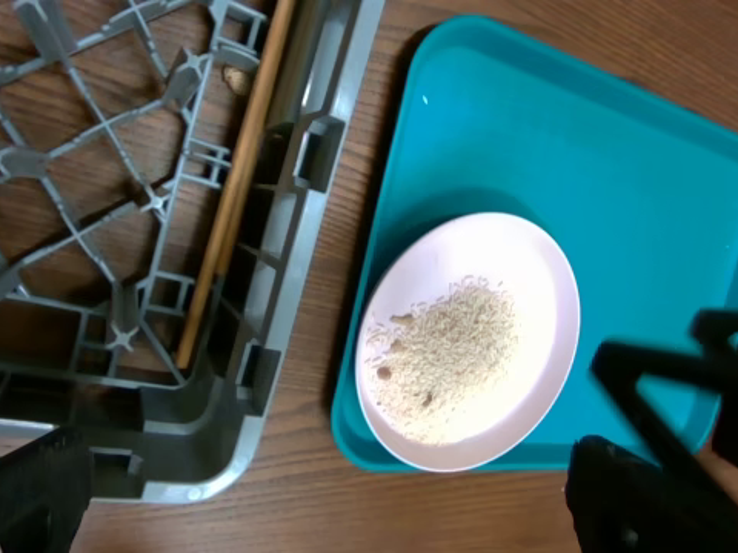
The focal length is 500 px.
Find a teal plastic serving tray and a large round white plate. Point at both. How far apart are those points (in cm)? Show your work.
Teal plastic serving tray: pixel (534, 139), depth ≈ 35.5 cm
Large round white plate: pixel (489, 246), depth ≈ 34.7 cm
Gap in the image plane ≈ 8.5 cm
Depth gap = 35.5 − 34.7 = 0.8 cm
Distance = √(gap in the image plane² + depth gap²) = √(8.5² + 0.8²) = 8.5 cm
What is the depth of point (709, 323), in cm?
22.0
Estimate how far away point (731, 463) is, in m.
0.506
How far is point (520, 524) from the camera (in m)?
0.429
